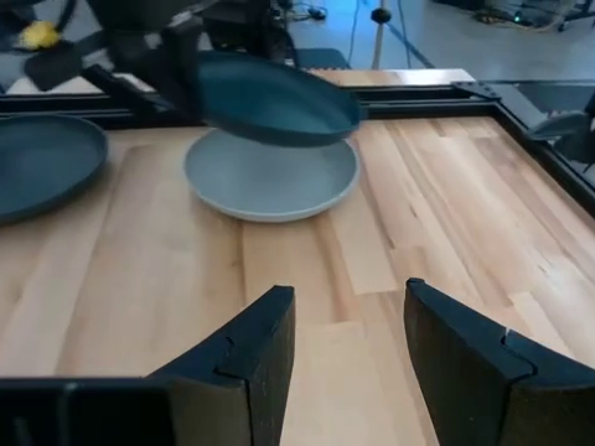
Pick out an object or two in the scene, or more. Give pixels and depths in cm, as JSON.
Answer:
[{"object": "teal plate", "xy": [277, 105], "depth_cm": 42.5}]

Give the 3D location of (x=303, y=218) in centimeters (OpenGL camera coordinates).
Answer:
(0.7, 0.5, -42.0)

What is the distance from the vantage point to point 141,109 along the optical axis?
21.01 inches

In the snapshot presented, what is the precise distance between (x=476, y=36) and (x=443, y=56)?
70.0 cm

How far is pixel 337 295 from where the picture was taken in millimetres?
347

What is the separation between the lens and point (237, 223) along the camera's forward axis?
0.411 meters

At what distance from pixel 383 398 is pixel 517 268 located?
0.194 meters

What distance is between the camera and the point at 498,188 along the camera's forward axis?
466 mm

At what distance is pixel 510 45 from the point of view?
3.380 m

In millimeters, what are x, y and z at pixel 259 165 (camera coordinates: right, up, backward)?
(-44, 69, -481)

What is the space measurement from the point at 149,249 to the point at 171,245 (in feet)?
0.066

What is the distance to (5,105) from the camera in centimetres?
54.8

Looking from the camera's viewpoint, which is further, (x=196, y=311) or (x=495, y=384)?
(x=196, y=311)

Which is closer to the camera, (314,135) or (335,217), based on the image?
(314,135)

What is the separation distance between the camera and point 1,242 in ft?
1.269

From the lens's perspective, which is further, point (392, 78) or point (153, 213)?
point (392, 78)

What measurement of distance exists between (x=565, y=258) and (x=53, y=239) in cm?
49.9

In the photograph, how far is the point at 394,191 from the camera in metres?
0.458
